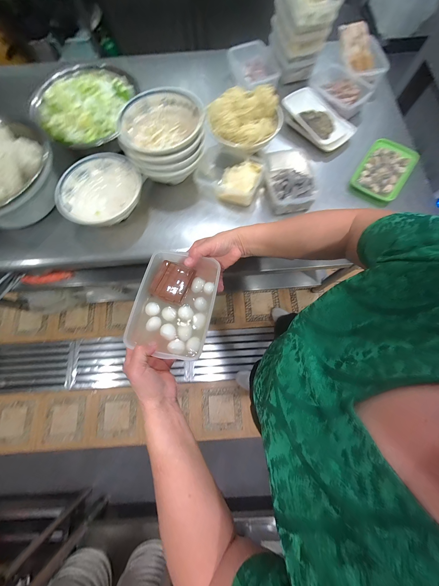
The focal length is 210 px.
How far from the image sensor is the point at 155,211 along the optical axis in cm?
62.3

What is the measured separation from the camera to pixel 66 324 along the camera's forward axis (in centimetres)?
128.8

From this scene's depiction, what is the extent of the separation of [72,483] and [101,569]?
461 mm

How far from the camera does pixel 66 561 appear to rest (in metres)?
0.77

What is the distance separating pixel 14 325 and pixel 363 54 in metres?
2.10

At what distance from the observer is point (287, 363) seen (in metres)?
0.28

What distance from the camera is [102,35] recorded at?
1.41m

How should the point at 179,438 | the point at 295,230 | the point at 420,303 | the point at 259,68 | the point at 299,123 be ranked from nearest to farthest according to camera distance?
the point at 420,303, the point at 179,438, the point at 295,230, the point at 299,123, the point at 259,68

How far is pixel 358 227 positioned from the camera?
0.33 meters

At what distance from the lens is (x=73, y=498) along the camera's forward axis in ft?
3.37

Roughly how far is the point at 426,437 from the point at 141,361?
0.29m

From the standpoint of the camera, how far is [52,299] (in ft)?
3.59

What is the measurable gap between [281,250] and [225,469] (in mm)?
1152

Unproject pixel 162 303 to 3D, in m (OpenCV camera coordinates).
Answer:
(-0.104, 0.019, 0.384)

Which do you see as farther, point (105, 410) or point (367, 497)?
point (105, 410)

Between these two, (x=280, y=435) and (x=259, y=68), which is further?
(x=259, y=68)

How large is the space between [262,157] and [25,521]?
5.921 ft

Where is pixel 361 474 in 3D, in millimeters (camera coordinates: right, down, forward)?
(113, 145, 168)

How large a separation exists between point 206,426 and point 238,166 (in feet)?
4.00

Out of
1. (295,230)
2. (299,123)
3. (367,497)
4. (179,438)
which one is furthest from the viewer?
(299,123)

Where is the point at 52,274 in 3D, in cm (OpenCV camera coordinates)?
(-67.8, -7.3, 85.5)

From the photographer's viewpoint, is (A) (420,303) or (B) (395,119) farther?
(B) (395,119)

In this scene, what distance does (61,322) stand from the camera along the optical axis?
1.29m
